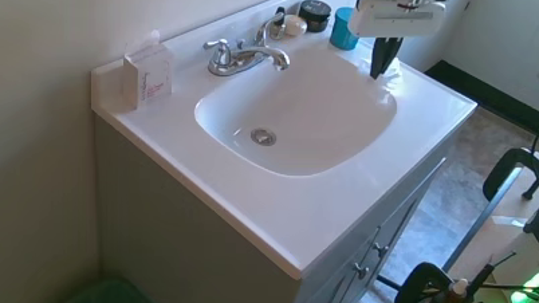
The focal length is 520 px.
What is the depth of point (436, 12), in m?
1.01
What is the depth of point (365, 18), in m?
0.96
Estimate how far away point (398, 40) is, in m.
1.03
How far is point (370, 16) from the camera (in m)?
0.97
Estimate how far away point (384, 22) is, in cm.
98.5
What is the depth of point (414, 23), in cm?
101.3
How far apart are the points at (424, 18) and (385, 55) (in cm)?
9.9
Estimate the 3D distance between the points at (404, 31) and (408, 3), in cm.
7.5
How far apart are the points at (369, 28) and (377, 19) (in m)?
0.02
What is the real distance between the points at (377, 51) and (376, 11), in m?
0.10
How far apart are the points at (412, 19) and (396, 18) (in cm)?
3.7
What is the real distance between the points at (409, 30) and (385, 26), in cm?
6.1
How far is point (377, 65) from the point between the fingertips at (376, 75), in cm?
3.7
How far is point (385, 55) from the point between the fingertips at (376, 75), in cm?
5.4
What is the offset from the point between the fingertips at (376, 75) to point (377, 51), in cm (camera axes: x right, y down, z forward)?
-1.0, -4.2, -4.4
